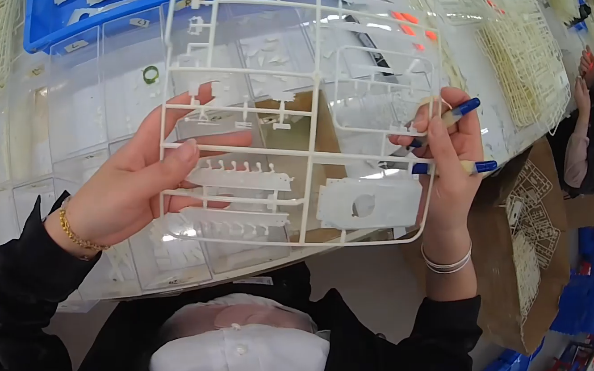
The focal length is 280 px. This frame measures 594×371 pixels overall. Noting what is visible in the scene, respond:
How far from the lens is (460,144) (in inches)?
8.79

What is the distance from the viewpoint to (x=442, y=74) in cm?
45.7

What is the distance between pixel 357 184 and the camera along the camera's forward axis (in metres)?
0.22

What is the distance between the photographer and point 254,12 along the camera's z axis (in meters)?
0.37

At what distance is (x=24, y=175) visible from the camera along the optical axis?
261 millimetres

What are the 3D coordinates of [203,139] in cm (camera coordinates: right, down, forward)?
(-7.6, -3.7, 21.2)

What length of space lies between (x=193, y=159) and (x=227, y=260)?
217 millimetres

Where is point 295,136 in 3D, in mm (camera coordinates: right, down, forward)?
(-2, -66, 370)

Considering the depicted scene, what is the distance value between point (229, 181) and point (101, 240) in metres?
0.12

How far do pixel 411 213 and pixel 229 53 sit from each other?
1.081 feet

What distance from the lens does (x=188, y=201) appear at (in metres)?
0.22

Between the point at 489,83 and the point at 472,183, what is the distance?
466mm

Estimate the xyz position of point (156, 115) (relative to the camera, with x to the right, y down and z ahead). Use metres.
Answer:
(-0.106, -0.052, 0.185)

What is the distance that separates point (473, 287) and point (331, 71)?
393 mm

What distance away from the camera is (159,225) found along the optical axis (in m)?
0.33

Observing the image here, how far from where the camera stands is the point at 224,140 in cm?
22.1

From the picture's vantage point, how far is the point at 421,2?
18.12 inches
